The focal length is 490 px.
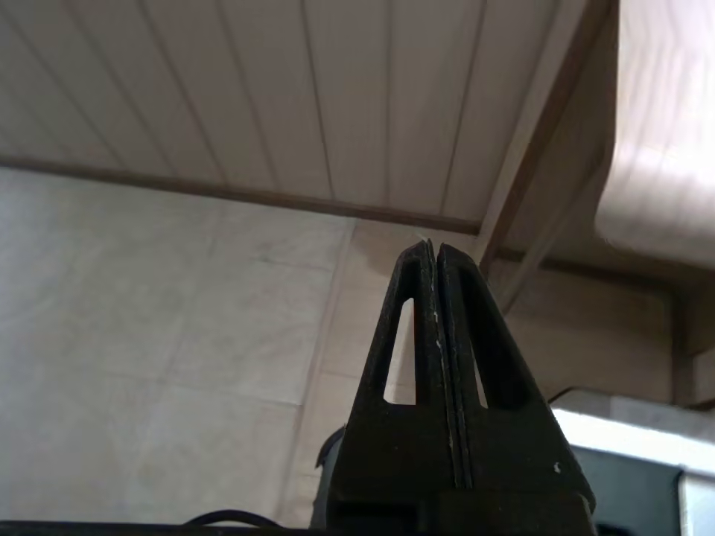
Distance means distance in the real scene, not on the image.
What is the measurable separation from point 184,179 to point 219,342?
486 millimetres

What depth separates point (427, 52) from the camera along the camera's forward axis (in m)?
0.809

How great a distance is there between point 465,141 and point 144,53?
2.140 feet

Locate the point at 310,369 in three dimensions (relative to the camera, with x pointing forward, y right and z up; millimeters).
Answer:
(1198, -112, -251)

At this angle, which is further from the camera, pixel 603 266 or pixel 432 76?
pixel 603 266

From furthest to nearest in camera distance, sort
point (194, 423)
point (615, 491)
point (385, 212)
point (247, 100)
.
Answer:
point (385, 212), point (194, 423), point (247, 100), point (615, 491)

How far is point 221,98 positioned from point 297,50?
0.250 metres

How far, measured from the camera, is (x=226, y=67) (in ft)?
3.111

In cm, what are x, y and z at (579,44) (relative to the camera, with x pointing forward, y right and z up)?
(45.6, 21.5, 21.7)

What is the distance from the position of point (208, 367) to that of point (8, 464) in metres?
0.517

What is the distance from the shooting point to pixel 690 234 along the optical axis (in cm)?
32.2

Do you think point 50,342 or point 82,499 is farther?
point 50,342

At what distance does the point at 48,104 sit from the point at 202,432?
2.837ft

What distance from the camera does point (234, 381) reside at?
1.210m

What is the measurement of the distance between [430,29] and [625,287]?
86.0cm

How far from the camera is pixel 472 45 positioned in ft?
2.545

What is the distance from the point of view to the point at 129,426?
1202mm

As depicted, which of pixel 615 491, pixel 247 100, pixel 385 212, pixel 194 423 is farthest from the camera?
pixel 385 212

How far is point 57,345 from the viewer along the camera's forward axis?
4.291 ft

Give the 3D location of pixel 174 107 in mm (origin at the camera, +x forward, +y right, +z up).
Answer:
(1107, -403, 355)

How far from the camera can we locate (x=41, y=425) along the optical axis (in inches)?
48.60

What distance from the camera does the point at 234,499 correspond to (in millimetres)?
1101
